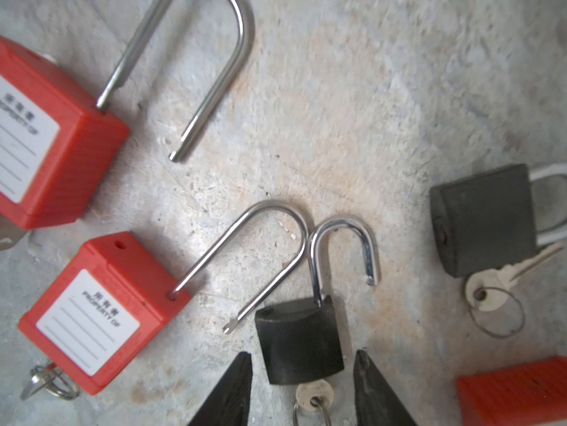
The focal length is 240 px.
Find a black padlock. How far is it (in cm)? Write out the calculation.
Location: (486, 235)
Opposite edges: (501, 167), (527, 257)
Span in the image = √((527 - 501)² + (257 - 167)²) = 94 px
True span ≈ 3.1 cm
Depth = focal length · true span / span in the image = 240 · 3.1 / 94 = 7.9 cm
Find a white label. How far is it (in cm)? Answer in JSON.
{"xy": [11, 130], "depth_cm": 7.6}
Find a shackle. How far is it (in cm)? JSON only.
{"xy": [269, 205], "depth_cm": 9.3}
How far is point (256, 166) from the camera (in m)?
0.094
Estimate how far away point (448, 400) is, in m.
0.107
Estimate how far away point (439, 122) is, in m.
0.087
